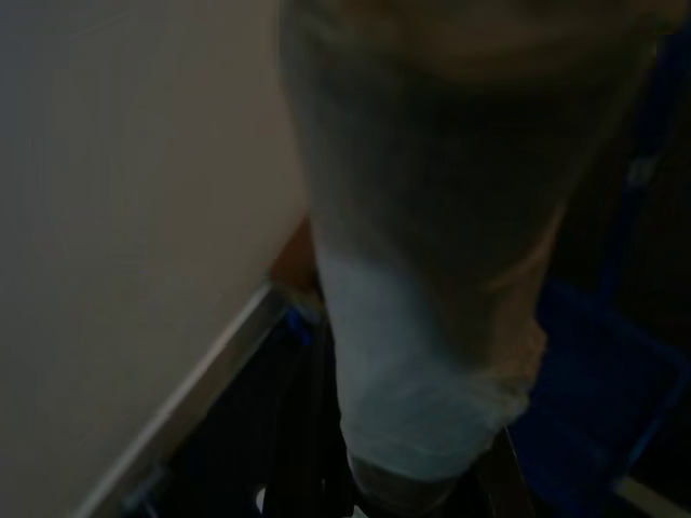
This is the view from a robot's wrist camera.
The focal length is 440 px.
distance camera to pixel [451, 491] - 2.6 inches
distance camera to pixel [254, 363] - 29.9 inches
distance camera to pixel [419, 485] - 2.4 inches
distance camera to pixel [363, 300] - 2.1 inches
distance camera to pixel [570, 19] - 1.6 inches
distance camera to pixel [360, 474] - 2.6 inches
